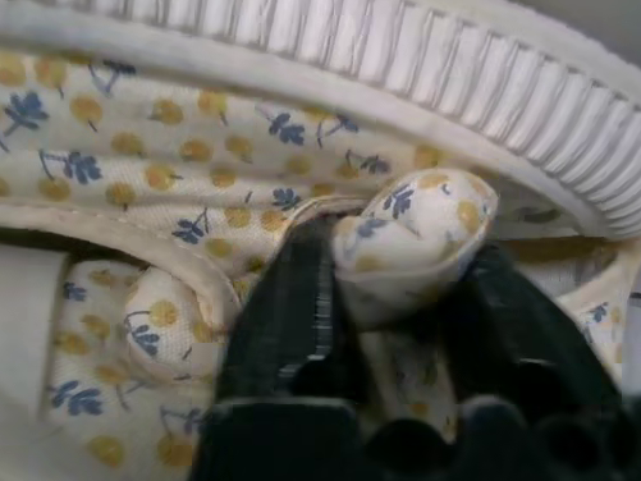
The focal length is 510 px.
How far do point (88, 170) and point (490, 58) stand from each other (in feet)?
0.223

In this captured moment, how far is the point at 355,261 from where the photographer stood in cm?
7.5

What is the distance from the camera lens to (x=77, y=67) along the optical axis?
74 millimetres

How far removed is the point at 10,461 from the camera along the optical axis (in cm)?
8.0

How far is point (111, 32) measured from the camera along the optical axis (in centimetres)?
7.0

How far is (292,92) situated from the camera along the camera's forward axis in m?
0.075

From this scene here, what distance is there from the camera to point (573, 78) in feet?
0.252

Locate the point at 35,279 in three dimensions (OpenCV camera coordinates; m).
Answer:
(-0.050, 0.007, 0.091)

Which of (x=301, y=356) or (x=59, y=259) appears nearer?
(x=301, y=356)

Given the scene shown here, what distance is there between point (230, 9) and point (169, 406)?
65mm

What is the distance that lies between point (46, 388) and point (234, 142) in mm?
50

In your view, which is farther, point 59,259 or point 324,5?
point 59,259

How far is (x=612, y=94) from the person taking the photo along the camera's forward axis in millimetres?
78

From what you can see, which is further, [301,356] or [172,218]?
[172,218]

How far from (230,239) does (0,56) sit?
0.147 feet

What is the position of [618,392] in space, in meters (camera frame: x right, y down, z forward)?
(0.039, 0.020, 0.064)

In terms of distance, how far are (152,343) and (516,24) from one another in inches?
3.11

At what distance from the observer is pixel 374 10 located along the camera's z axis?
7.1 cm

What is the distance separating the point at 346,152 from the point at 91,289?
0.173 feet

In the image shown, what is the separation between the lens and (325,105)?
0.076 m

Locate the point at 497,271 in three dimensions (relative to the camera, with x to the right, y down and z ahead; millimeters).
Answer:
(26, 5, 72)
